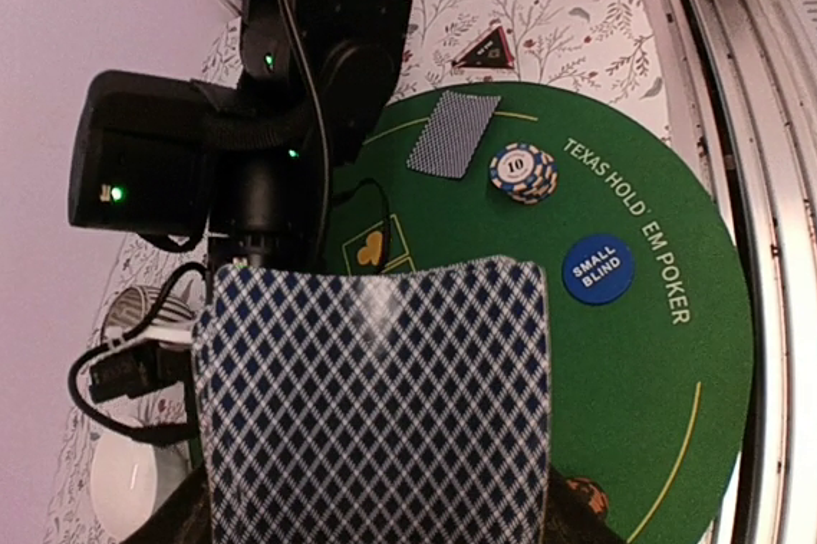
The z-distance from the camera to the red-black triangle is 43.9 centimeters.
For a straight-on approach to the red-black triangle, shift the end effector 10.6 centimeters to the right and 3.7 centimeters up.
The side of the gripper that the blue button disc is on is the right.
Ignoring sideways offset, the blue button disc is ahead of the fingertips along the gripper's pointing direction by 19.2 centimeters.
